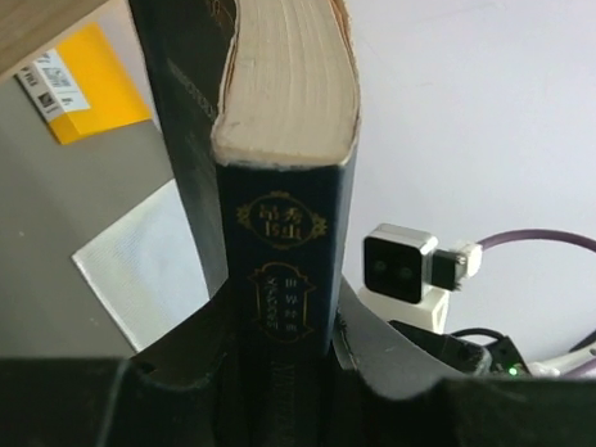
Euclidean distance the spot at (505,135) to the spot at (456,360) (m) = 0.53
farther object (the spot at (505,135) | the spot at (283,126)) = spot at (505,135)
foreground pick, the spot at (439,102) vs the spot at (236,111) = spot at (236,111)
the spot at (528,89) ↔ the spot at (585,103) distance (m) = 0.08
